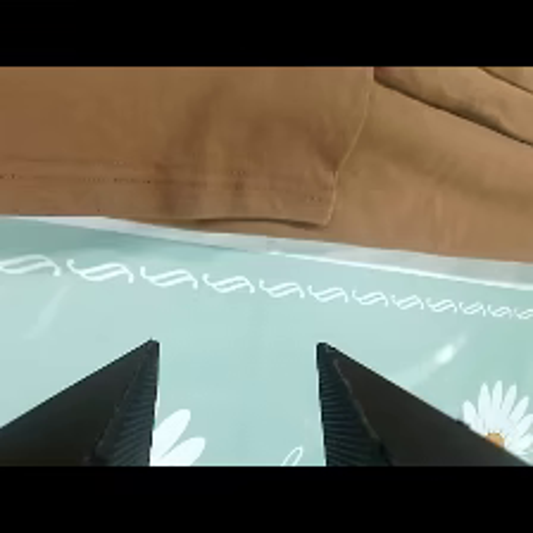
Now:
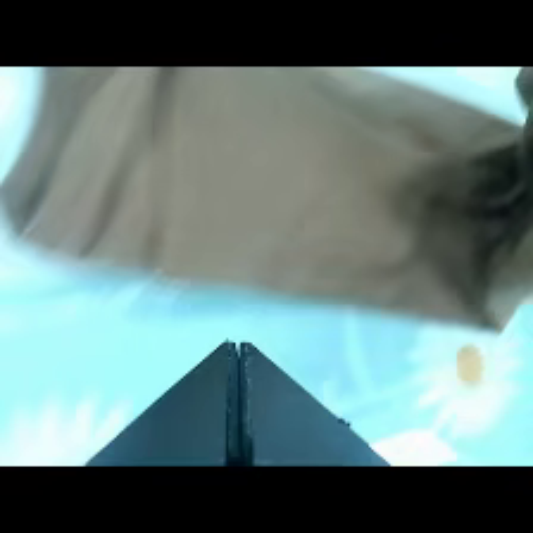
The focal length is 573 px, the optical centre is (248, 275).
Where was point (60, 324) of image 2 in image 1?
[144, 300]
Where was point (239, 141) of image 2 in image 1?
[358, 165]
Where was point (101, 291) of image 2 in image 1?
[194, 276]
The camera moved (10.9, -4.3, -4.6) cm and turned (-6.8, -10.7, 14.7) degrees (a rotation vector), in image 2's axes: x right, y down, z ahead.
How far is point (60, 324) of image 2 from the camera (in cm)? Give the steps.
Same point in image 1: (144, 300)
Lens distortion: small
Corrected for the turn = (144, 300) rotated by (6.8, 10.7, -14.7) degrees = (252, 244)
Parallax in x = 252 - 60 = 192 px
Pixels from centre = 252 - 248 = 4 px
Depth = (focal length · move right - pixels from centre · move ahead) / parallax = (573 · 10.9 - 4 · (-4.6)) / 192 = (6245.7 - (-18.4)) / 192 = 6264.1 / 192 = 32.6 cm
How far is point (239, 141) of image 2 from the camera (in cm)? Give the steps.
Same point in image 1: (358, 165)
Lens distortion: small
Corrected for the turn = (358, 165) rotated by (6.8, 10.7, -14.7) degrees = (435, 44)
Parallax in x = 435 - 239 = 196 px
Pixels from centre = 435 - 248 = 187 px
Depth = (focal length · move right - pixels from centre · move ahead) / parallax = (573 · 10.9 - 187 · (-4.6)) / 196 = (6245.7 - (-860.2)) / 196 = 7105.9 / 196 = 36.3 cm
